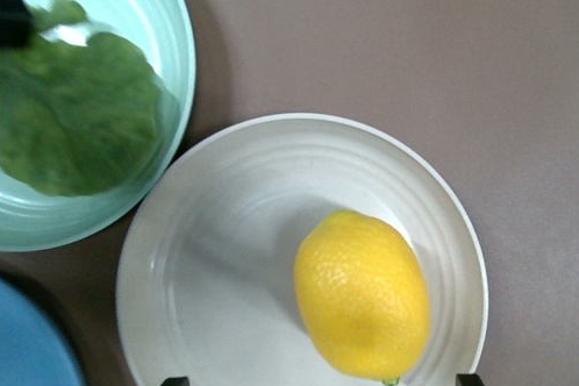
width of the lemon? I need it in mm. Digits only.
61
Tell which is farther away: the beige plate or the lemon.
beige plate
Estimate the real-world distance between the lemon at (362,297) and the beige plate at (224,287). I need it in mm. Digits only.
100
